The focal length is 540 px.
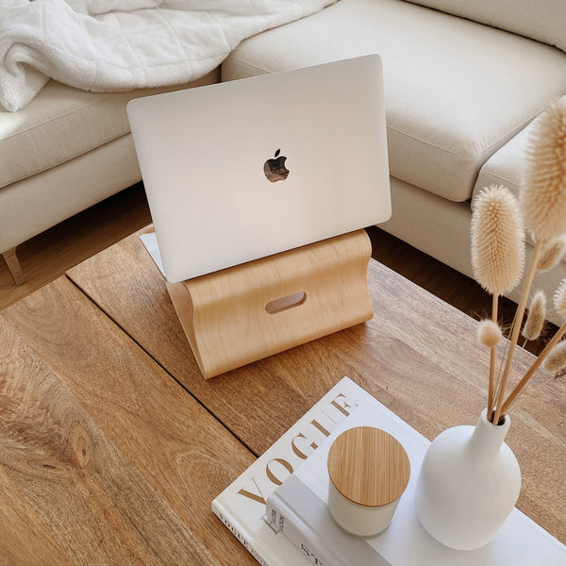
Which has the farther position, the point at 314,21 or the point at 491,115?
the point at 314,21

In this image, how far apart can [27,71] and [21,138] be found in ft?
0.58

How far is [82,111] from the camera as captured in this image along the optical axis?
1312mm

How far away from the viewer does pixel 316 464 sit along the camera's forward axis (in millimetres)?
603

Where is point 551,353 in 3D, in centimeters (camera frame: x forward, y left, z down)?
(43, -21, 6)

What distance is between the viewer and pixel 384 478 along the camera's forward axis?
502 millimetres

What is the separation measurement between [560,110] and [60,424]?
0.64m

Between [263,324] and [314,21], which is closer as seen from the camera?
[263,324]

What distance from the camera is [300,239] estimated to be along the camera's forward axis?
2.44 ft

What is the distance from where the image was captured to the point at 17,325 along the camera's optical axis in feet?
2.60

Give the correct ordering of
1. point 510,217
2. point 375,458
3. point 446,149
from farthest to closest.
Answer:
point 446,149, point 375,458, point 510,217

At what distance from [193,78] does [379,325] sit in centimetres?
97

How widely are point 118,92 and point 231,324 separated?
0.90m

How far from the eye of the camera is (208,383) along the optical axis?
73cm

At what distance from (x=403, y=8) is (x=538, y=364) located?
148cm

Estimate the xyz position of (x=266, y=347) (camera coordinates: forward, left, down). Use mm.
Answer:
(749, 23, 89)

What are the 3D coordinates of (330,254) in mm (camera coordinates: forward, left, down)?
(767, -67, -41)

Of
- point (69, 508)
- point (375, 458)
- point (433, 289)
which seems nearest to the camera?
point (375, 458)

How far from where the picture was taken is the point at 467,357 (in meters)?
0.76

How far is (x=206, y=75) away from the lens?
5.22 ft

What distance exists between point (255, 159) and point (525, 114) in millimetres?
849

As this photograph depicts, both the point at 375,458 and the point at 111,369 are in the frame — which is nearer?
the point at 375,458

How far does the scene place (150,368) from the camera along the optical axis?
29.5 inches
